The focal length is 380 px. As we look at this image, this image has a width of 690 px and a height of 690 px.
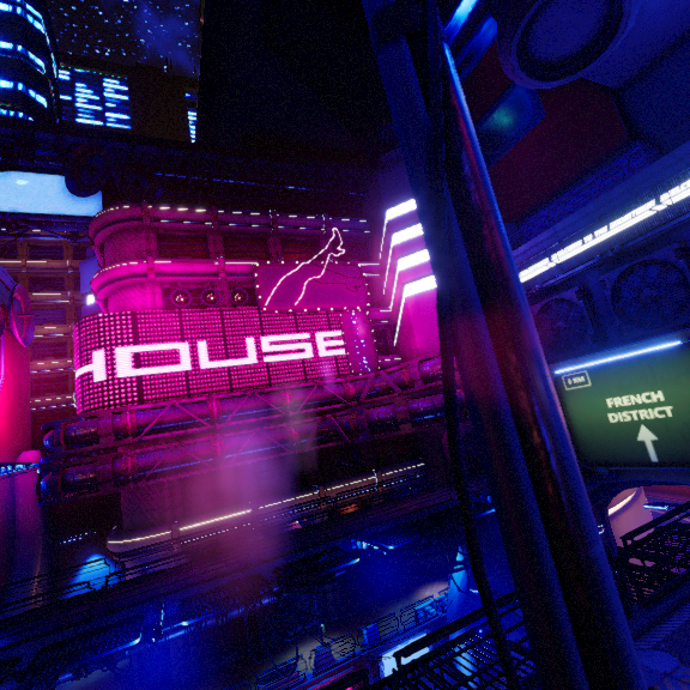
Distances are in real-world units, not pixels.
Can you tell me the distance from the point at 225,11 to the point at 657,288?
56451 mm

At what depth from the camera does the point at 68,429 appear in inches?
906

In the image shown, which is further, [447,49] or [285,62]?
[285,62]

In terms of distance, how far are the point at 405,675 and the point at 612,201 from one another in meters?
25.9

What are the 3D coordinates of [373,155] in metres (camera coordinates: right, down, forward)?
(3.63, -24.40, 49.43)

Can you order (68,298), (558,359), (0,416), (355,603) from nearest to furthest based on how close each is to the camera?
(558,359) → (355,603) → (0,416) → (68,298)

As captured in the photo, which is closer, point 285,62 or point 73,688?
point 73,688

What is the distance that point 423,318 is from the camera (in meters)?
32.9

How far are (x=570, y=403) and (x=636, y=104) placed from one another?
869 inches

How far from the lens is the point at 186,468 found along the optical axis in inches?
992

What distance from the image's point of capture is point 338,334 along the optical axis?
3223 centimetres

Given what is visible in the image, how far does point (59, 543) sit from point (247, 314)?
922 inches

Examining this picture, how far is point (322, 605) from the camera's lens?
27.9m

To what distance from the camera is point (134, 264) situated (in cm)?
2812

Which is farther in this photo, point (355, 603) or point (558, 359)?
point (355, 603)

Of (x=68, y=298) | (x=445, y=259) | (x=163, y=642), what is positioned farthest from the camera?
(x=68, y=298)

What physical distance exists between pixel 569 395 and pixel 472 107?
104 feet

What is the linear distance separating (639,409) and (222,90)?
2545 inches

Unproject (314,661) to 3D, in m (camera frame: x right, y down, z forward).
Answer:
(-1.79, 18.67, 22.46)

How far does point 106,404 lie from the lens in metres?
24.6

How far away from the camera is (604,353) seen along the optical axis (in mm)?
20186

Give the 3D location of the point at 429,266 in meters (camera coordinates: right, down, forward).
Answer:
(7.31, -6.78, 33.18)

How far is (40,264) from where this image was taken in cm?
5108
